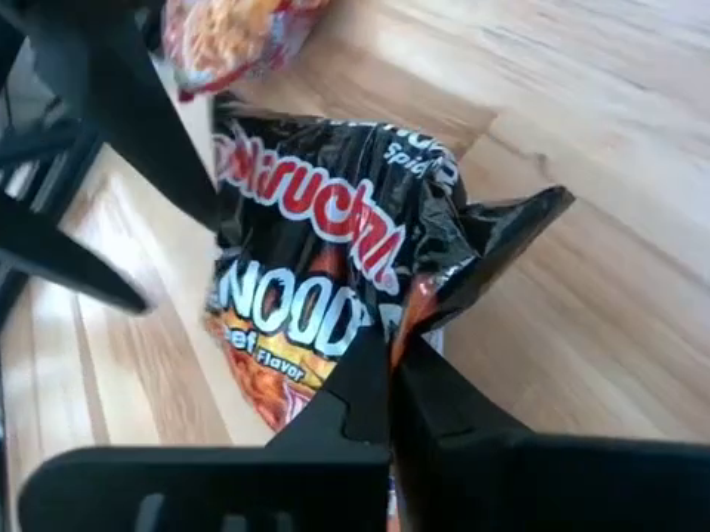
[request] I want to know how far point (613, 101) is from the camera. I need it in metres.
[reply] ~0.141 m
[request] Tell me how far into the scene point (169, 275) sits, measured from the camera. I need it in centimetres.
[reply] ~27.6 cm
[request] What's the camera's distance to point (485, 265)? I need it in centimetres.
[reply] ~9.8 cm
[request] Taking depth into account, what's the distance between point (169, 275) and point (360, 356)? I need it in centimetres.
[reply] ~21.8 cm
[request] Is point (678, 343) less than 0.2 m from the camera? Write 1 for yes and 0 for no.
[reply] 1
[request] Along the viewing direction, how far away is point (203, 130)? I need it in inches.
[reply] ~11.4 in
